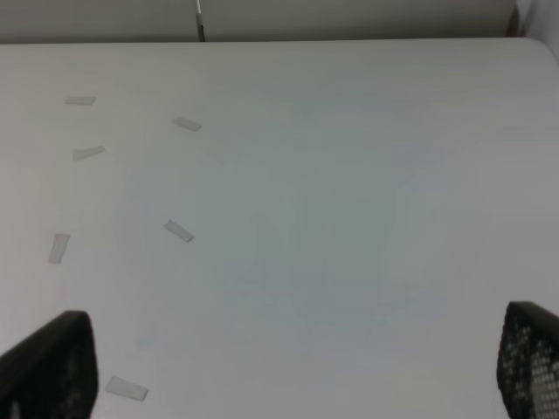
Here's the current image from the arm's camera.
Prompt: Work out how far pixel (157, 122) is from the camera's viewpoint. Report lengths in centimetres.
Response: 56.9 cm

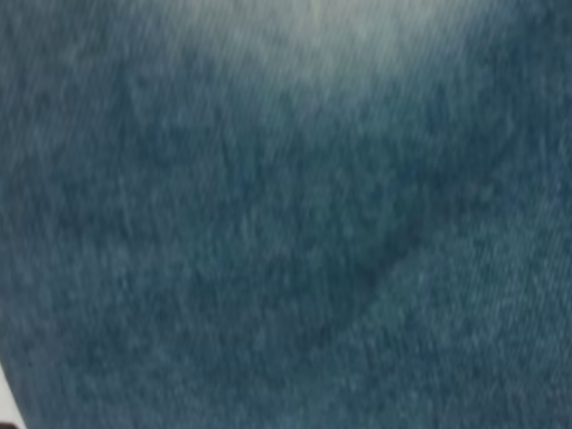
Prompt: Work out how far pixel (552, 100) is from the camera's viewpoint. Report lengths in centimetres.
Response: 16.7 cm

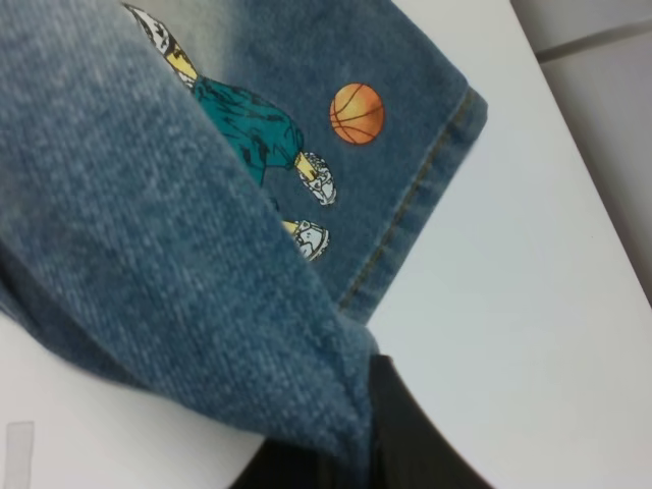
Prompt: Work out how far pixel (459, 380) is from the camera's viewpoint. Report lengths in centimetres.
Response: 32.0 cm

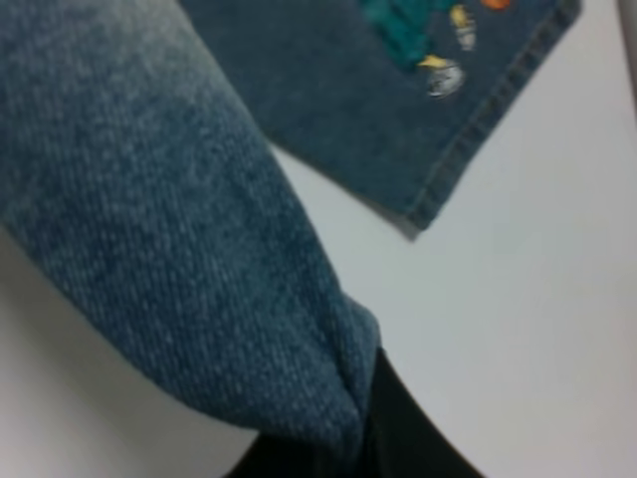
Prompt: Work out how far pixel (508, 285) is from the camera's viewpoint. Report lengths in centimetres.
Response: 39.7 cm

